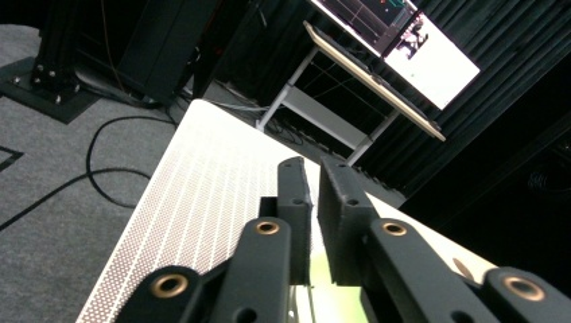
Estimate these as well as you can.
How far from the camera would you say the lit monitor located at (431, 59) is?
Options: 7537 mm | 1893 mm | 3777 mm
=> 1893 mm
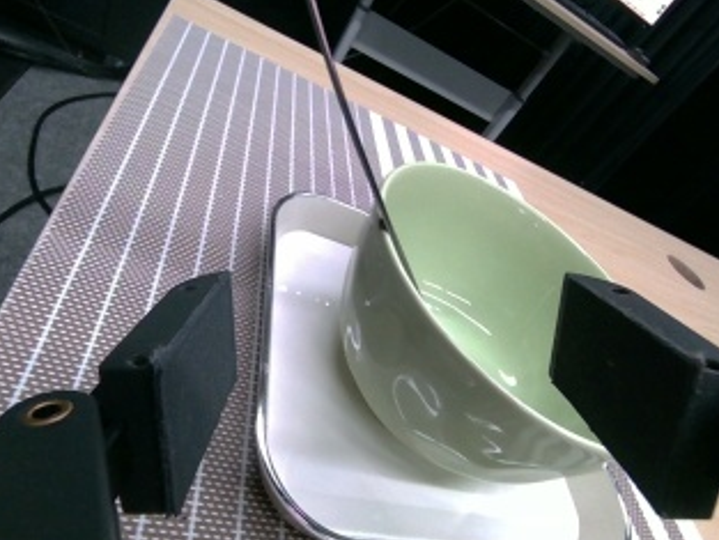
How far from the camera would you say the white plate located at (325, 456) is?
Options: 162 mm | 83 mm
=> 162 mm
